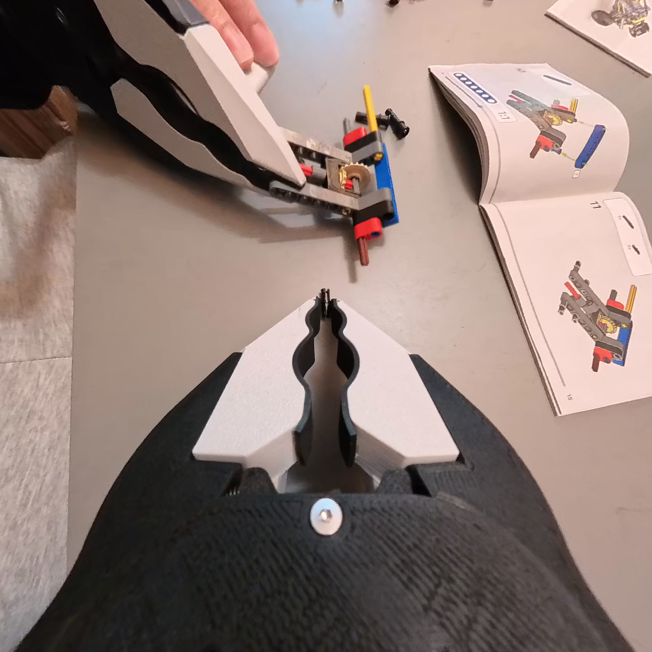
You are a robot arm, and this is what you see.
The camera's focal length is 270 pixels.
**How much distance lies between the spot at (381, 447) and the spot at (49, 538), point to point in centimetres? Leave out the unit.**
23.3

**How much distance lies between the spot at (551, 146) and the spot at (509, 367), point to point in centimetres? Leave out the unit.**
14.5

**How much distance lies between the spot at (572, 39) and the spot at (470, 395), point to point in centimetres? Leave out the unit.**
33.1

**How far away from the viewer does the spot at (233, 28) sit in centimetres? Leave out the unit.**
11.7

